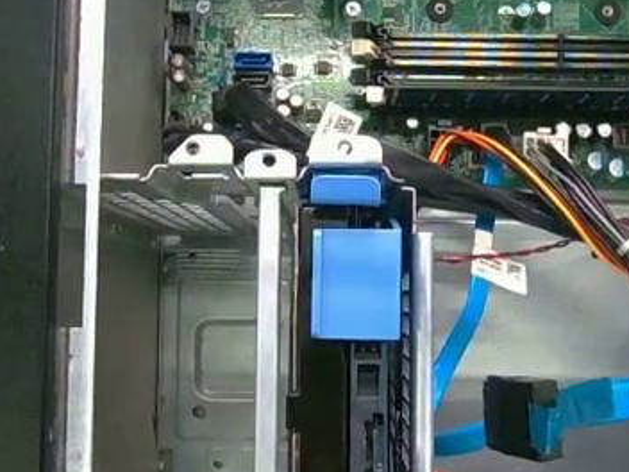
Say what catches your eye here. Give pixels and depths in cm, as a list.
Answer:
- drive cage (208, 356): 31.8 cm

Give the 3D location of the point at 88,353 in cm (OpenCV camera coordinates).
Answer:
(-5.0, 2.6, 15.8)

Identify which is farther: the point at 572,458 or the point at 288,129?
the point at 572,458

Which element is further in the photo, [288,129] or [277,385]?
[288,129]

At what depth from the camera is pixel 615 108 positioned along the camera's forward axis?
0.301 metres

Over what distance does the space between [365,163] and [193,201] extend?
6.6 centimetres

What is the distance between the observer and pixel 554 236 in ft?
0.878

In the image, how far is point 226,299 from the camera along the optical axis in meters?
0.321

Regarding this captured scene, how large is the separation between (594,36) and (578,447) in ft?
0.598

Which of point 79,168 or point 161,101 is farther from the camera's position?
point 161,101

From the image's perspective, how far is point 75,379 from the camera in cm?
15.7

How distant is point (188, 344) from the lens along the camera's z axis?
0.319 metres

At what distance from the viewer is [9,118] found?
15.5cm

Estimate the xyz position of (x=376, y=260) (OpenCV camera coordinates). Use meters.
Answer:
(0.015, 0.006, 0.167)

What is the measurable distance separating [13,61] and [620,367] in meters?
0.279

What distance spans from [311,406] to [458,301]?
0.163m

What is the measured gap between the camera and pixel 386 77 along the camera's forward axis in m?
0.301

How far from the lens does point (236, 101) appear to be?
26.6 cm
